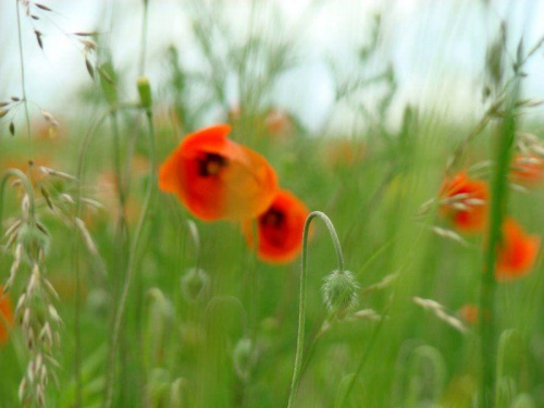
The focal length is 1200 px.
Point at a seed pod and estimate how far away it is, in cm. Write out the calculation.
Location: (341, 292)
Opposite edges: (340, 317), (341, 271)
Size in the image = √((341 - 340)² + (317 - 271)²) = 46 px
Actual size ≈ 1.8 cm
Distance = focal length × actual size / size in the image = 1200 × 1.8 / 46 = 47.0 cm
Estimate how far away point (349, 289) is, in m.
0.479
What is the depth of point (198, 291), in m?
0.629
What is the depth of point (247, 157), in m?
0.632
